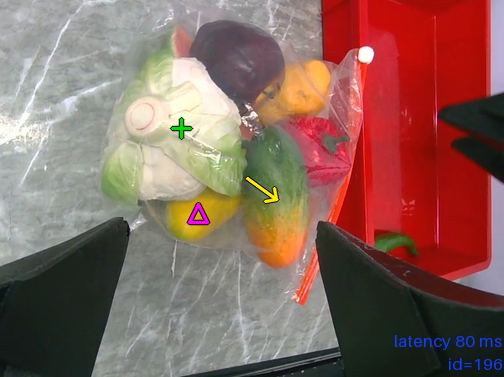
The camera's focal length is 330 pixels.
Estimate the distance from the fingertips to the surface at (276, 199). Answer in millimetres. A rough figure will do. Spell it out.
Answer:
one hundred fourteen millimetres
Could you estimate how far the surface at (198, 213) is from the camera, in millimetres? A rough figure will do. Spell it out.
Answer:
two hundred seventy-one millimetres
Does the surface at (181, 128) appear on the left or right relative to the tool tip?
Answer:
left
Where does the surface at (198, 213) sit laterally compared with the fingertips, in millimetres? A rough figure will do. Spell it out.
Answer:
left by twenty-five millimetres
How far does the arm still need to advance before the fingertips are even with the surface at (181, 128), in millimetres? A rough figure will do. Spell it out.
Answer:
one hundred three millimetres
